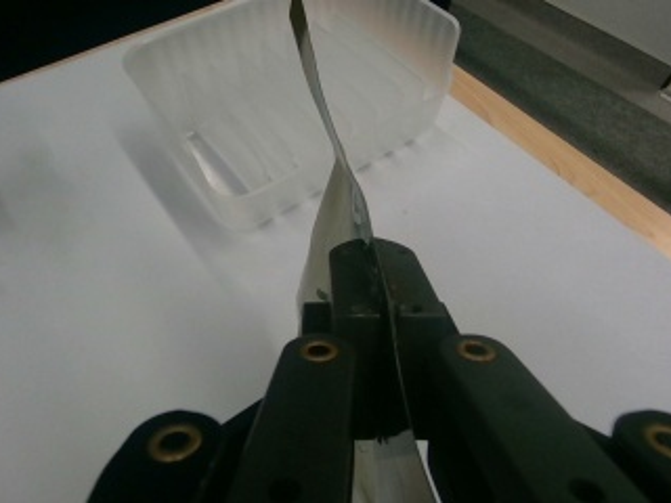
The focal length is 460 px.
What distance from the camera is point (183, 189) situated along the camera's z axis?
37.6 centimetres

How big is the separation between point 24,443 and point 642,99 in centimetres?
173.8

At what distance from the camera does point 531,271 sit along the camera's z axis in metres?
0.338

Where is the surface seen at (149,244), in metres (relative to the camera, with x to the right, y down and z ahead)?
(-0.143, -0.006, 0.347)

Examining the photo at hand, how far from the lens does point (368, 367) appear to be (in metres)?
0.082

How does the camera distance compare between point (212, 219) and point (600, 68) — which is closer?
point (212, 219)

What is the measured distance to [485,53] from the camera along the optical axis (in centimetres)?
156.1

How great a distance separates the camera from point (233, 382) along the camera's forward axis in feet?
0.953

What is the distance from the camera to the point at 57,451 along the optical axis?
10.56 inches

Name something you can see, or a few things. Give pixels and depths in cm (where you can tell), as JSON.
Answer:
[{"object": "pouch", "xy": [340, 170]}, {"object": "bin", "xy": [231, 137], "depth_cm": 40.5}]

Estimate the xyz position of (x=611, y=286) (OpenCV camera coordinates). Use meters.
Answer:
(0.199, 0.025, 0.331)

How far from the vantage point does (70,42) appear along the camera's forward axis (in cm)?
108.1

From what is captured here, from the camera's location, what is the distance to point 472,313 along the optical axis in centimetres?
31.8

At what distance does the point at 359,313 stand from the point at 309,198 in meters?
0.292

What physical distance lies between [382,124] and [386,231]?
0.084m

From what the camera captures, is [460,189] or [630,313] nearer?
[630,313]

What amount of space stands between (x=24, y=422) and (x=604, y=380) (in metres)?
0.366

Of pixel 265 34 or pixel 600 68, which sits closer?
pixel 265 34
